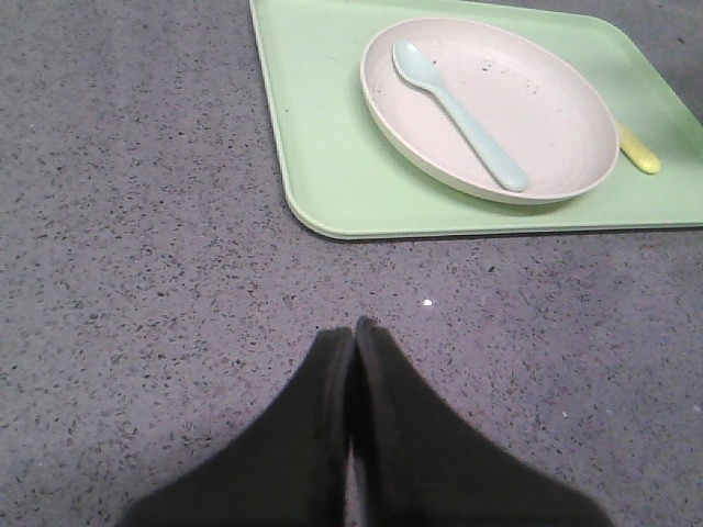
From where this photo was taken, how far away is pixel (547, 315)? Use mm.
324
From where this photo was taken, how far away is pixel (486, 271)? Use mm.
334
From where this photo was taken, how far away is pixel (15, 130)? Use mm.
317
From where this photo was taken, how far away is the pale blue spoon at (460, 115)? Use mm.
401
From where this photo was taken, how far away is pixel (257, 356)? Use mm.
267
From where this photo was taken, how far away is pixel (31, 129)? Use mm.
320
